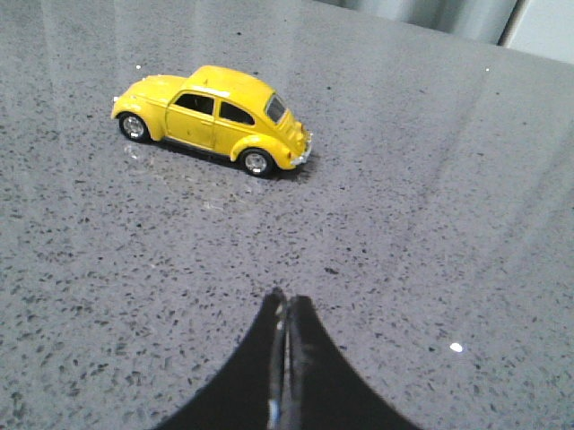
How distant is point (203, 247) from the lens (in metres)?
0.19

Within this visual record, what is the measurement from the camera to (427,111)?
1.181ft

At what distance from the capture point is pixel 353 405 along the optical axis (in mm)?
66

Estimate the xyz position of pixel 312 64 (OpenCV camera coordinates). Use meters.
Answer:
(0.020, -0.126, 0.396)

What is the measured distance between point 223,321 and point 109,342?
39 mm

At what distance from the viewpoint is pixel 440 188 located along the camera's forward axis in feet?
0.88

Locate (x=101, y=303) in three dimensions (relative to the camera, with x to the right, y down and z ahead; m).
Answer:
(-0.068, 0.035, 0.160)

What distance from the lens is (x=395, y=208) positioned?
9.53 inches

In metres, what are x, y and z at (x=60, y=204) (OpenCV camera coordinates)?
(-0.102, 0.000, 0.195)

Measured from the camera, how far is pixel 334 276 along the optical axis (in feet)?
0.63

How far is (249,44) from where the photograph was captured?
16.03 inches

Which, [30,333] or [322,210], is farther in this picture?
[322,210]

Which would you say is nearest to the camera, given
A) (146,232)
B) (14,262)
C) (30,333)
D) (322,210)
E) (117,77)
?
(30,333)

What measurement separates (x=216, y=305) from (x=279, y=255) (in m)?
0.04

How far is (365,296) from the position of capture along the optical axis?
18.6 cm

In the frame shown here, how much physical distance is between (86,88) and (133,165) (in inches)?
3.60

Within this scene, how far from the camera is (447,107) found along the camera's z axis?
1.227 ft

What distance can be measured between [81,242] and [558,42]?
0.61 metres

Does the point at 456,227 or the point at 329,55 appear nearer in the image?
the point at 456,227

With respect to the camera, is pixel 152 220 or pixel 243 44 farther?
pixel 243 44

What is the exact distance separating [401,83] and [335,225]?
230 millimetres

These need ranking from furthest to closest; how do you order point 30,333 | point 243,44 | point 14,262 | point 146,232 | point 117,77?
point 243,44 → point 117,77 → point 146,232 → point 14,262 → point 30,333

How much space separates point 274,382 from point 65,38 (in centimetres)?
35.0
